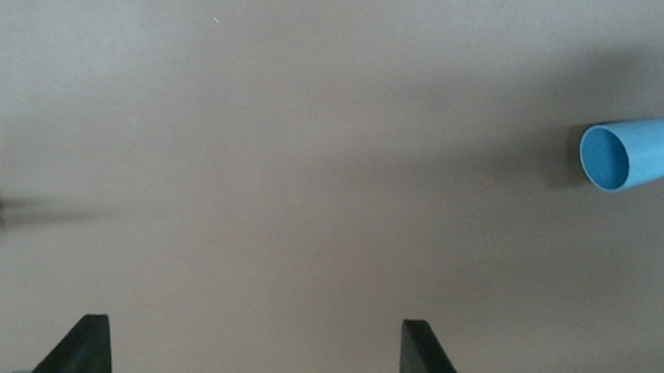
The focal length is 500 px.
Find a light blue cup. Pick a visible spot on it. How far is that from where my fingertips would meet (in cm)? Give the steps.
Where the fingertips would meet: at (256, 347), depth ≈ 16.4 cm
Light blue cup: at (628, 153), depth ≈ 54.6 cm
Ahead = object depth − fingertip depth = 54.6 − 16.4 = 38.2 cm
Right of the fingertips ≈ 39.0 cm
Down from the fingertips ≈ -6.9 cm
Total distance = √(ahead² + right² + down²) = √(38.2² + 39.0² + (-6.9)²) = 55.0 cm
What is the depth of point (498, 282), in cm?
64.3
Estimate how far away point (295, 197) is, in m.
0.60
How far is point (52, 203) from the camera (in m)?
0.59
